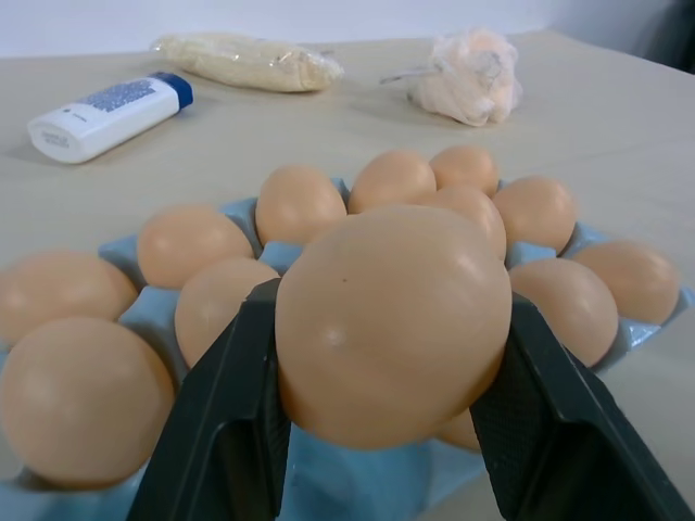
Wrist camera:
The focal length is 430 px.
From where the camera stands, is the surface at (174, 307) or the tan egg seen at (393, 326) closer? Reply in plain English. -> That would be the tan egg seen at (393, 326).
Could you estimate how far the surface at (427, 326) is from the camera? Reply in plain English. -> Roughly 0.064 metres.
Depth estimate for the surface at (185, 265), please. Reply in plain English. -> About 0.166 metres.
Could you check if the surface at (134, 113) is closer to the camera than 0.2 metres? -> No
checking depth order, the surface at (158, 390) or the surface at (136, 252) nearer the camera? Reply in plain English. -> The surface at (158, 390) is the nearer one.
